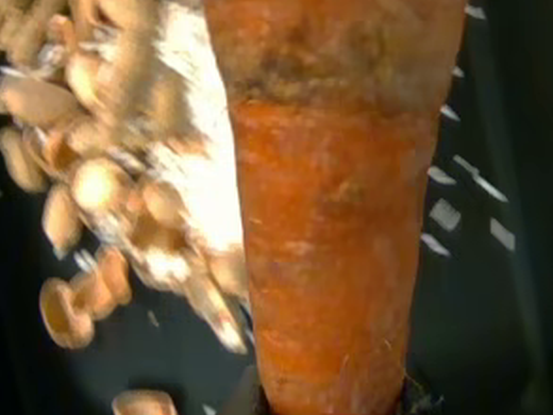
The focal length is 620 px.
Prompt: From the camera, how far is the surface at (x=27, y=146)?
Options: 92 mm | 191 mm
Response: 191 mm

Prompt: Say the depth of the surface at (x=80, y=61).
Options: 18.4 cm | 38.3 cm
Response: 18.4 cm

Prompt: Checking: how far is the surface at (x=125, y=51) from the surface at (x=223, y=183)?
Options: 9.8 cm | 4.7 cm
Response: 4.7 cm

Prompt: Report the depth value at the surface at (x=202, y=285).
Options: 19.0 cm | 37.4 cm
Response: 19.0 cm

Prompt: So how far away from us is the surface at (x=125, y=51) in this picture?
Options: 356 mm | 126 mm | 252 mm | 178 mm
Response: 178 mm

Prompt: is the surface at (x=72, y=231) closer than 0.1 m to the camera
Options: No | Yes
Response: No

